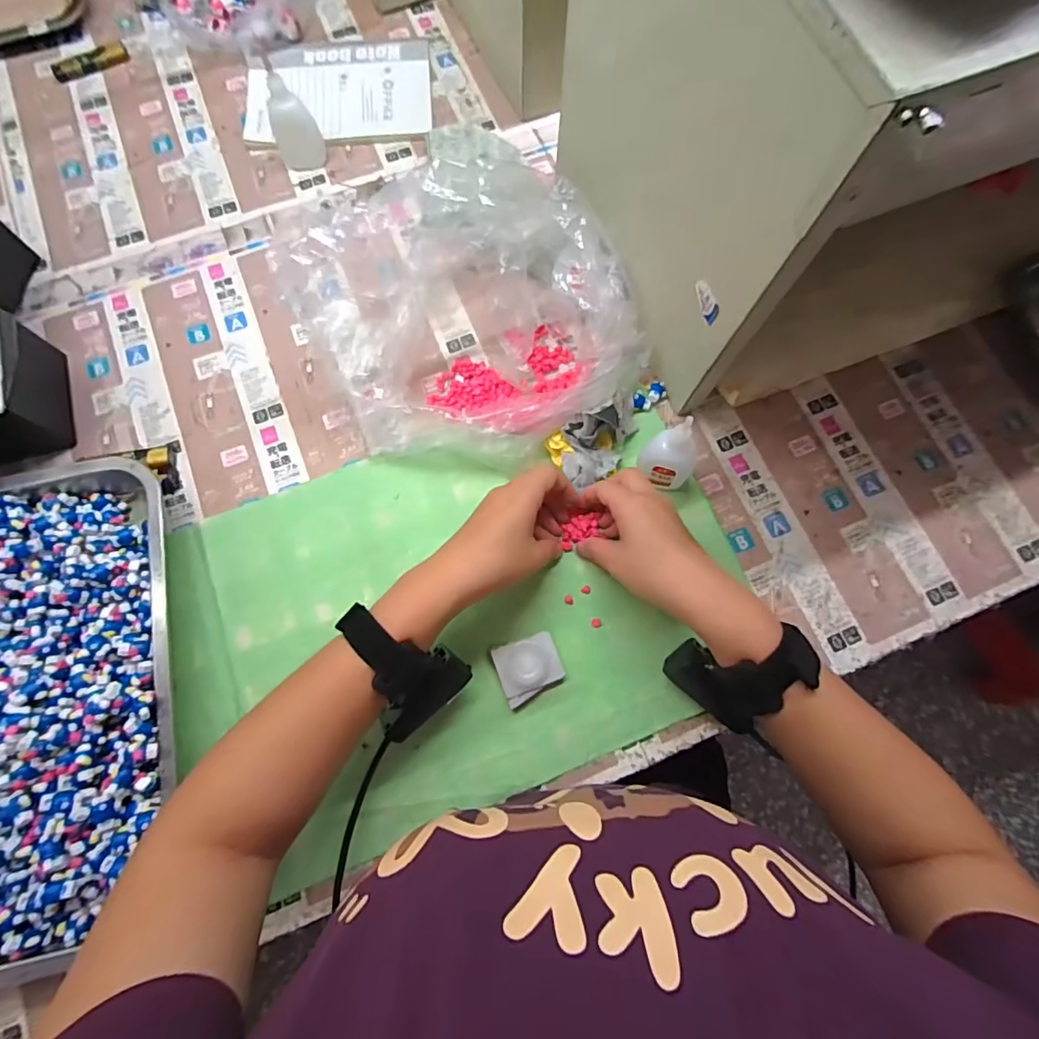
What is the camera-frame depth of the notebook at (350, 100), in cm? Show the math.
Opposite edges: (246, 99), (431, 89)
True size parallel to the image plane ≈ 20.2 cm
Apparent size = √((431 - 246)² + (99 - 89)²) = 185 px
Focal length ≈ 500 px
Depth = focal length · true size / apparent size = 500 · 20.2 / 185 = 54.6 cm
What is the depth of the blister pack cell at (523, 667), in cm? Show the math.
Opposite edges: (496, 647), (518, 709)
True size parallel to the image plane ≈ 5.3 cm
Apparent size = √((518 - 496)² + (709 - 647)²) = 66 px
Depth = focal length · true size / apparent size = 500 · 5.3 / 66 = 40.2 cm
